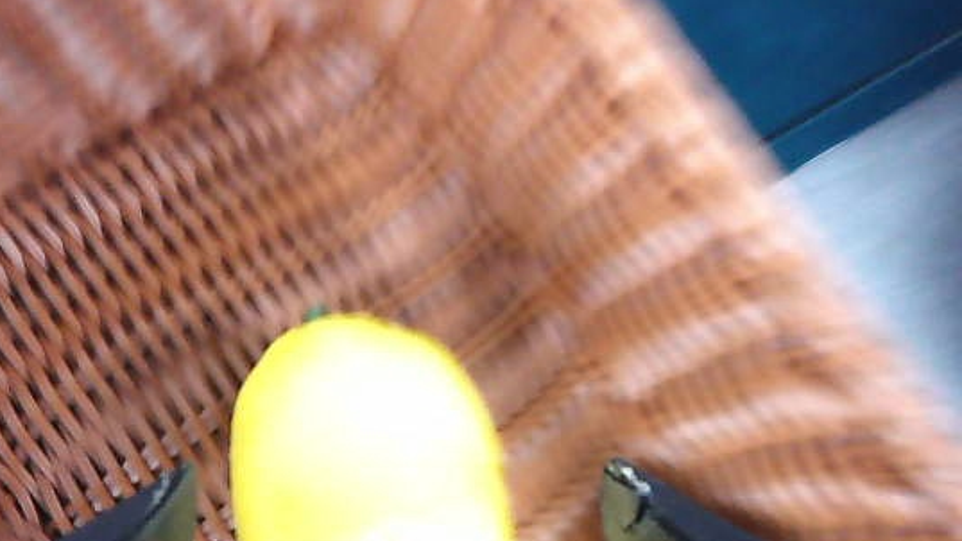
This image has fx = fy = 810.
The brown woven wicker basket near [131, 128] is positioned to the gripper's left.
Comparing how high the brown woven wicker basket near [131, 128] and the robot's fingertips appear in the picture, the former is higher.
